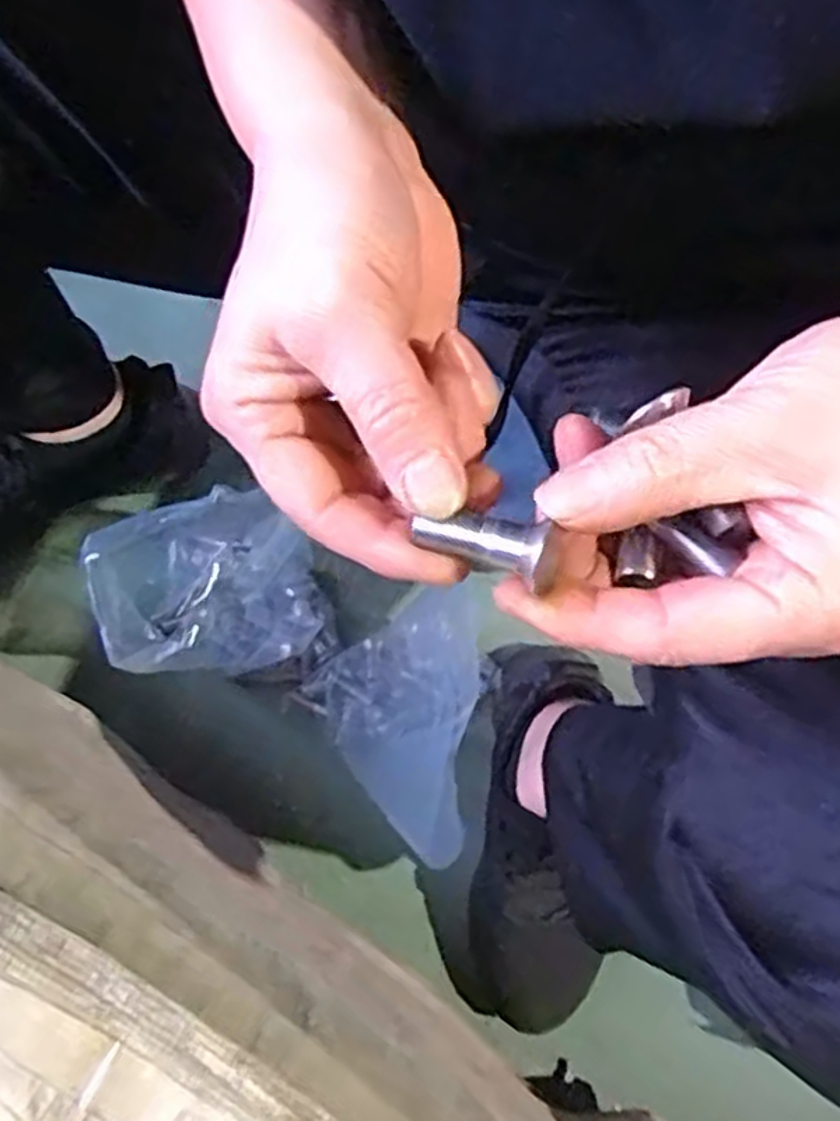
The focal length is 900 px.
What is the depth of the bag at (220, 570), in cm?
62.5
